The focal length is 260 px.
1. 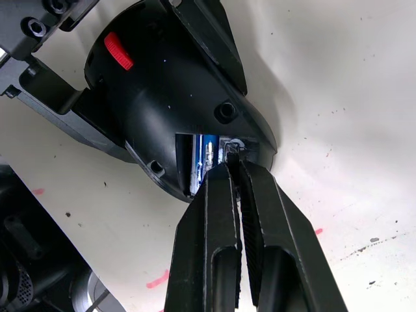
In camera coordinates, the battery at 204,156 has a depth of 4.5 inches.
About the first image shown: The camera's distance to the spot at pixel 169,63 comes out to 4.1 inches.
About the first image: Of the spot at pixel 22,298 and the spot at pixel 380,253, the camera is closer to the spot at pixel 380,253.
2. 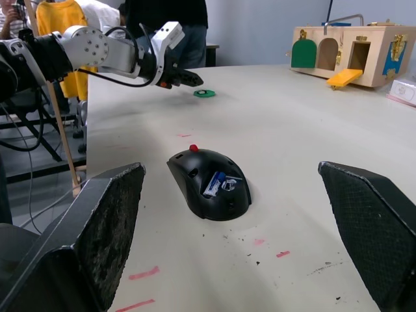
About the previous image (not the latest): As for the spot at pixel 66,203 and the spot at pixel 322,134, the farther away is the spot at pixel 66,203.
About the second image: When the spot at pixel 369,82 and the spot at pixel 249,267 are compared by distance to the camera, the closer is the spot at pixel 249,267.
